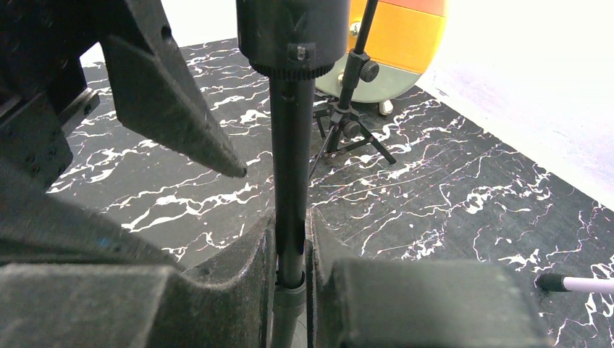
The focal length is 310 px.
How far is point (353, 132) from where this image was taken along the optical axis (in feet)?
1.232

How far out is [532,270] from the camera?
1.187ft

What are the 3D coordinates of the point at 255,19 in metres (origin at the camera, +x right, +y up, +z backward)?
(-0.011, 0.033, -0.066)

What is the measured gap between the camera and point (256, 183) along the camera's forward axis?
39.8 cm

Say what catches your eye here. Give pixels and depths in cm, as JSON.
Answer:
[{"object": "black stand post", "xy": [289, 167], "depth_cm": 9.6}]

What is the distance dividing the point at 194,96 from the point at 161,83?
0.052 feet

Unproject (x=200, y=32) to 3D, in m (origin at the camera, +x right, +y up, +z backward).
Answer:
(-0.218, 0.293, -0.633)

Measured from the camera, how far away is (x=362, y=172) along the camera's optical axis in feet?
1.435

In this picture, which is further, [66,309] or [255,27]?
[255,27]

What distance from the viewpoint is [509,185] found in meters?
0.461

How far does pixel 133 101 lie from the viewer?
0.151 m

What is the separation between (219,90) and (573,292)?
55.3 cm

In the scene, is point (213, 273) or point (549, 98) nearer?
point (213, 273)

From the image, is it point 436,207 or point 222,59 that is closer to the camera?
point 436,207

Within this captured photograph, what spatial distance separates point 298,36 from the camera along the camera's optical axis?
67 mm

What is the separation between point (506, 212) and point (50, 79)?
0.484 metres

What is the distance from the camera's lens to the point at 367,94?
504 mm

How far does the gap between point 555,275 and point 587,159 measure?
24.8 centimetres
